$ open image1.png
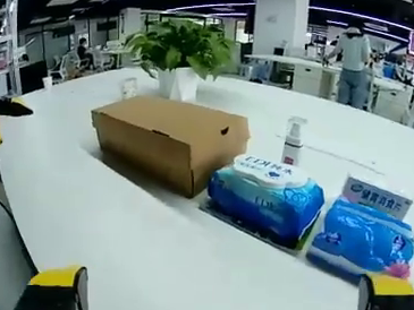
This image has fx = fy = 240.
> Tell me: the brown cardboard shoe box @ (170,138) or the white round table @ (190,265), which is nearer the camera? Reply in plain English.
Pretty sure it's the white round table.
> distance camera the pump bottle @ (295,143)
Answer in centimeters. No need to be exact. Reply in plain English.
About 35 cm.
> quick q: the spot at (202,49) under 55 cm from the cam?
No.
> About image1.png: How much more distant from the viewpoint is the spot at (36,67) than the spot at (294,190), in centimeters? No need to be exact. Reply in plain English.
Looks like 177 cm.
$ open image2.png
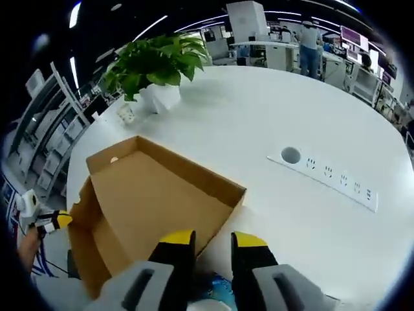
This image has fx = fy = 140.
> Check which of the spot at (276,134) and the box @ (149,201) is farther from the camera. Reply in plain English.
The spot at (276,134) is the more distant one.
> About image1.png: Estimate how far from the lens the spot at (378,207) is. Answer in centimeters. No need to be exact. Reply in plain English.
29 cm, roughly.
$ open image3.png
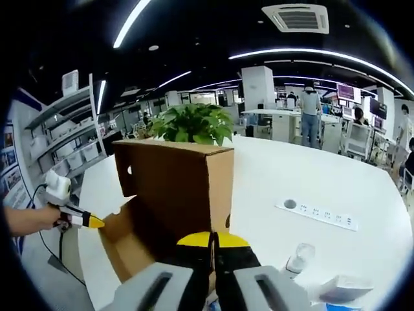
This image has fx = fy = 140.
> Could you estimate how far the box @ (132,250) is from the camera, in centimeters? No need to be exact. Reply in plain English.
Roughly 26 cm from the viewpoint.
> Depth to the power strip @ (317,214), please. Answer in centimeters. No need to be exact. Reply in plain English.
It's 29 cm away.
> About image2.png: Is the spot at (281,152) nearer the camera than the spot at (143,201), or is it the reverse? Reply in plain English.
It's the spot at (143,201).
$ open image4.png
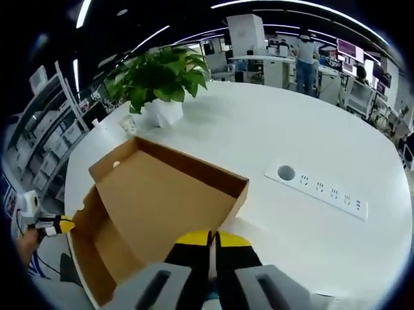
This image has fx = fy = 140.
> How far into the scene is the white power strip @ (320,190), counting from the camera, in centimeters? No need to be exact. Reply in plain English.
It's roughly 22 cm from the lens.
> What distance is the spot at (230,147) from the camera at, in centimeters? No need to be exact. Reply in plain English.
The spot at (230,147) sits about 35 cm away.
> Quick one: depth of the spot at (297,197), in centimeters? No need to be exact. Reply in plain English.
23 cm or so.
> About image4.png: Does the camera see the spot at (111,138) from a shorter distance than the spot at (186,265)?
No.
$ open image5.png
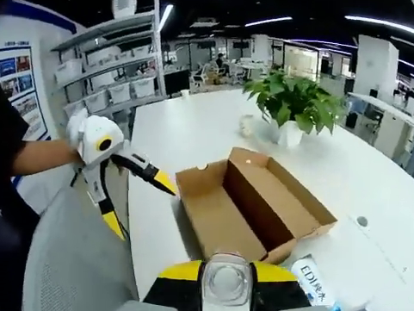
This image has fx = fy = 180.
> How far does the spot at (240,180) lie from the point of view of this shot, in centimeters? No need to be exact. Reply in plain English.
The depth is 45 cm.
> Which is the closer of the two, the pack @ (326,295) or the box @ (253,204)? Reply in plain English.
The pack is nearer.
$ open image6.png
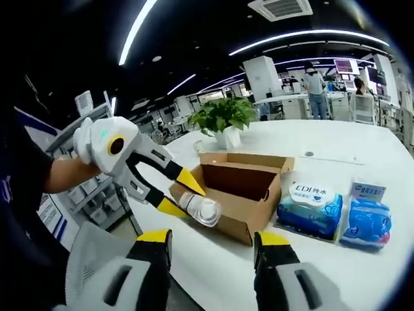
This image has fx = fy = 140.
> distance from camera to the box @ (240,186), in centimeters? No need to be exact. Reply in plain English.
The camera is 40 cm from the box @ (240,186).
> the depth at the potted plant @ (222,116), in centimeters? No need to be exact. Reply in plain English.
Maybe 68 cm.
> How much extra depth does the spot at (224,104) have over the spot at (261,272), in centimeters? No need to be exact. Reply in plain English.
Approximately 60 cm.
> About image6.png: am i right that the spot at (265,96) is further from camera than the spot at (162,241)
Yes.
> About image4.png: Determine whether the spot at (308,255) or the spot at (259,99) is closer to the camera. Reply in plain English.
The spot at (308,255), it seems.
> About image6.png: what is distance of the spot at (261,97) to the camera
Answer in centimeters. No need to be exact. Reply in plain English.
It's about 476 cm away.
